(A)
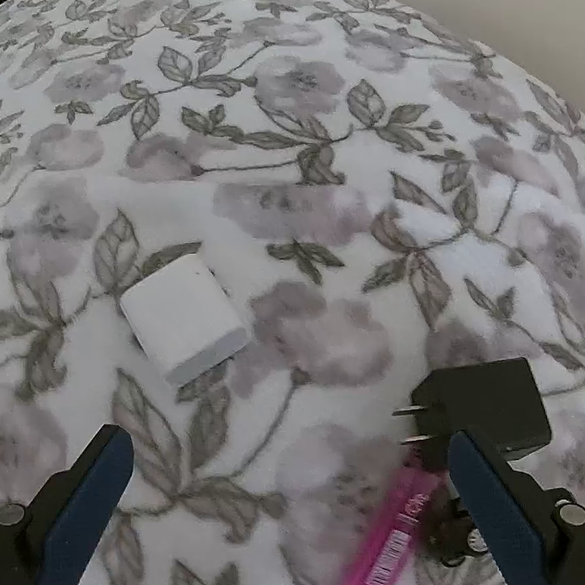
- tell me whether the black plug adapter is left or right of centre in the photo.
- right
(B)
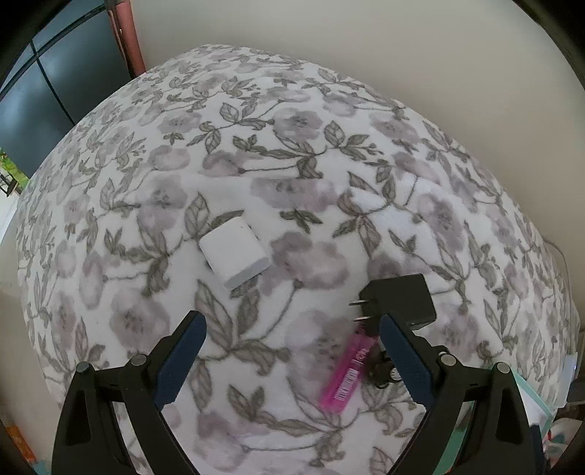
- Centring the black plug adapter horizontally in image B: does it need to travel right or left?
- left
